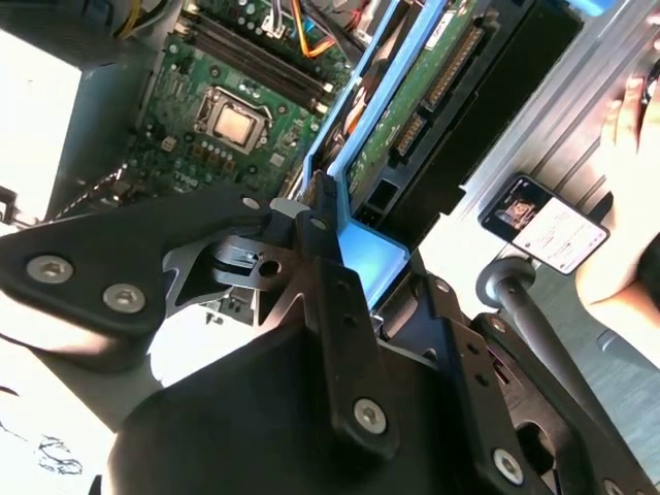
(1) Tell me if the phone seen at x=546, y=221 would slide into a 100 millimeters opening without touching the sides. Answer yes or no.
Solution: yes
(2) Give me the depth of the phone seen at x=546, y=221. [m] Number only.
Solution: 0.499
